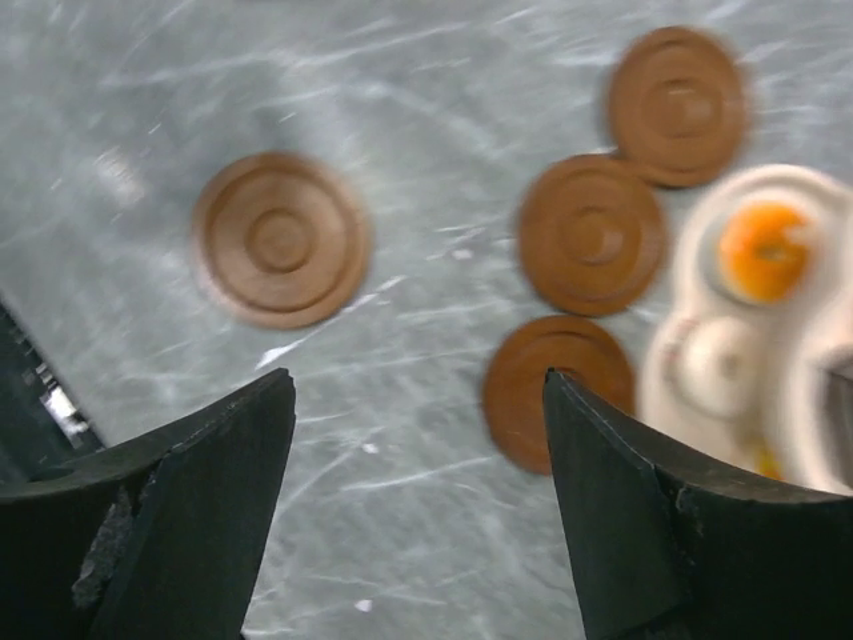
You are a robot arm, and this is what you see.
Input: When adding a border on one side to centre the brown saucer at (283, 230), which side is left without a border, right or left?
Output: right
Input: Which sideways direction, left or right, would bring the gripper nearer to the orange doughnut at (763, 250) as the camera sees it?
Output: right
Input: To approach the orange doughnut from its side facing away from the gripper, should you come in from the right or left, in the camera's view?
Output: right
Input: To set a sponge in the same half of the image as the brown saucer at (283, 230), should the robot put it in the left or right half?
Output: left
